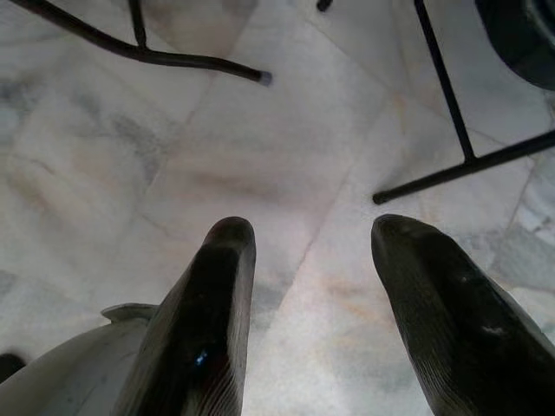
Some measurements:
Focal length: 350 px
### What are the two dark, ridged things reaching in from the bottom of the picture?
The gripper's fingers

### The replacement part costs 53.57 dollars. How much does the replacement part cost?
53.57 dollars

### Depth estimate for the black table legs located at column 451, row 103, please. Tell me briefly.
Looks like 20.7 inches.

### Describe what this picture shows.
Two dark gripper fingers point over a pale marble floor, with thin black metal legs near the top and a rounded whitish object at the lower left.

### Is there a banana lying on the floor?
No, there is no banana on the floor.

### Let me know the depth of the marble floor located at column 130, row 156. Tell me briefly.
Looks like 26.8 inches.

